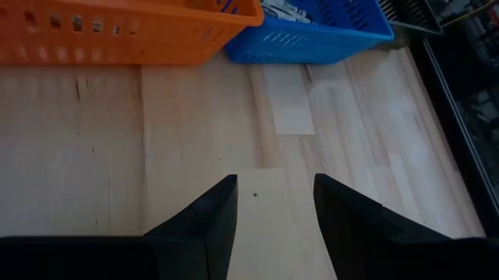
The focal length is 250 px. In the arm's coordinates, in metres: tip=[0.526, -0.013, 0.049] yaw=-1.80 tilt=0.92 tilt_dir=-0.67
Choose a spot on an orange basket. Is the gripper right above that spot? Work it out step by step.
Orange basket: pixel (118, 35)
Where the gripper would land: (226, 204)
Error right in the image ~ -0.075 m
Error up in the image ~ 0.065 m
Image right, in the arm's axes = (cos(yaw), sin(yaw)) = (cos(-1.80), sin(-1.80)) = (-0.227, -0.974)
Image up, in the arm's axes = (-sin(yaw), cos(yaw)) = (0.974, -0.227)
Move = error right * image right + error up * image up = -0.075 * (-0.227, -0.974) + 0.065 * (0.974, -0.227) = (0.080, 0.058) m
New position = tip + move = (0.526, -0.013) + (0.080, 0.058) = (0.606, 0.045) m
Distance to move = sqrt(0.080**2 + 0.058**2) = 0.099 m
Lined up (within 0.02 m)? 0.099 >= 0.02, so no
